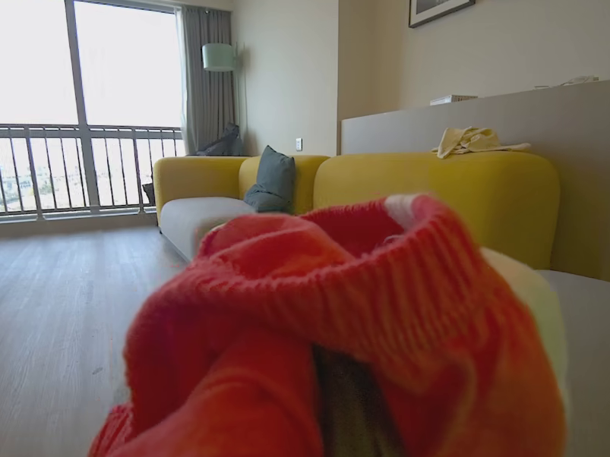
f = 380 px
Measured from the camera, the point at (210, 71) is 3.3 m away.
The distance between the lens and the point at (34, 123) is 3.0 m.
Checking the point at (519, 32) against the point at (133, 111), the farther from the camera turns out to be the point at (133, 111).
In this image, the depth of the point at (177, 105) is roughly 3.5 m.
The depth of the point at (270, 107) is 2.9 m.
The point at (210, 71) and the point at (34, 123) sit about 1.5 m from each other.
